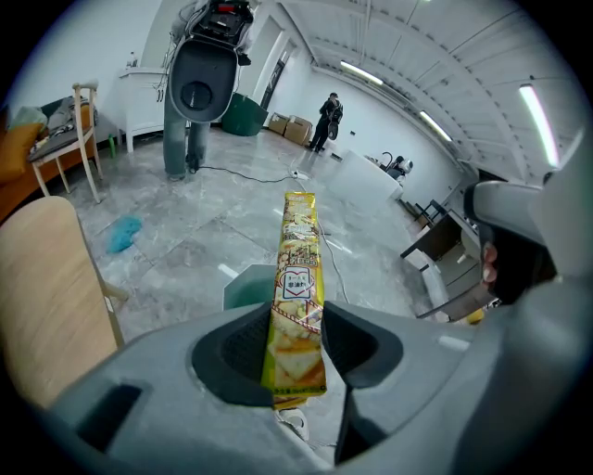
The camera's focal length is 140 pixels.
Query: Answer this for the image: the packet seen at <298, 288> closer to the camera than the bin seen at <243, 284>?
Result: yep
Query: depth check: the surface at <320, 171> vs the surface at <345, 173>, which is farther
Reply in plain English.
Result: Comparing the surface at <320, 171> with the surface at <345, 173>, the object at greater depth is the surface at <320, 171>.
Query: I'm wondering how far the packet seen at <298, 288> is from the bin seen at <243, 284>. Reply in plain English.
Result: Measured in 3D, the distance from the bin seen at <243, 284> to the packet seen at <298, 288> is 0.28 m.
Query: Need the closer of the surface at <386, 298> and the surface at <408, 242> to the camera. Reply in plain English.
Result: Of the surface at <386, 298> and the surface at <408, 242>, the lower depth value goes to the surface at <386, 298>.
Query: The surface at <350, 219> is how far from the camera? Reply in plain English.
Result: As far as I can tell, the surface at <350, 219> is 1.42 m from the camera.
Query: Kindly provide the distance between the surface at <386, 298> and the surface at <345, 173>. Reply in plain English.
Result: Straight-line distance, the surface at <386, 298> to the surface at <345, 173>: 1.40 m.
